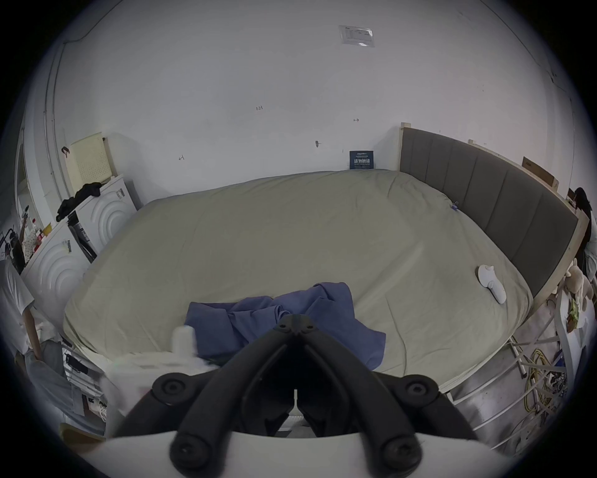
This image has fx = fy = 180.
How far does point (325, 122) lie from the point of view of this shot? Answer in a sentence. Answer: The camera is 97 centimetres from point (325, 122).
What's the distance from my viewpoint to point (335, 146)? Answer in a sentence. Answer: The camera is 107 centimetres from point (335, 146).
Depth of point (408, 373) from the viewer? Answer in a sentence. Answer: I'd say 22 centimetres.
